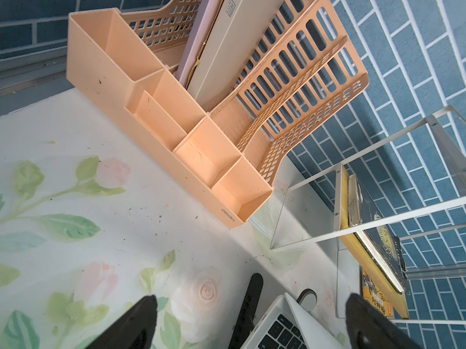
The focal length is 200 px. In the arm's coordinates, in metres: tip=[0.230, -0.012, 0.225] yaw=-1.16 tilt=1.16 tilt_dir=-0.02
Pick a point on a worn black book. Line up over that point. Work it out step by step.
Worn black book: pixel (379, 241)
Where the gripper would land: (125, 297)
Gap right in the picture ≈ 0.370 m
Gap up in the picture ≈ 0.089 m
Picture right, in the arm's axes = (cos(yaw), sin(yaw)) = (cos(-1.16), sin(-1.16)) = (0.399, -0.917)
Picture up, in the arm's axes = (-sin(yaw), cos(yaw)) = (0.917, 0.399)
Move = gap right * picture right + gap up * picture up = 0.370 * (0.399, -0.917) + 0.089 * (0.917, 0.399) = (0.229, -0.304) m
Goal = tip + move = (0.230, -0.012) + (0.229, -0.304) = (0.459, -0.316) m
Length of the move = sqrt(0.229^2 + (-0.304)^2) = 0.381 m
Lined up before the move (within 0.02 m)? 0.381 >= 0.02, so no
